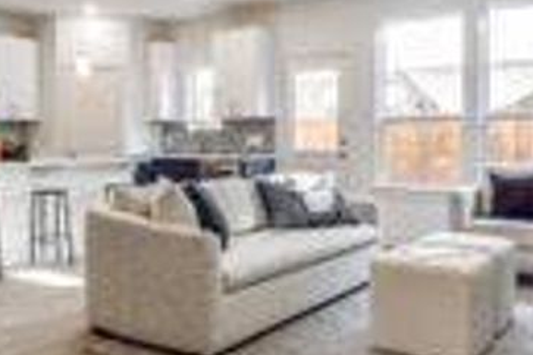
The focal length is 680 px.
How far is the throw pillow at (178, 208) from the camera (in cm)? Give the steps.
Edge pixels: (150, 214), (196, 214)
True span ≈ 26.4 cm
Apparent span = 196 − 150 = 46 px
Distance from the camera = focal length × true span ÷ apparent span = 680 × 26.4 ÷ 46 = 390.3 cm
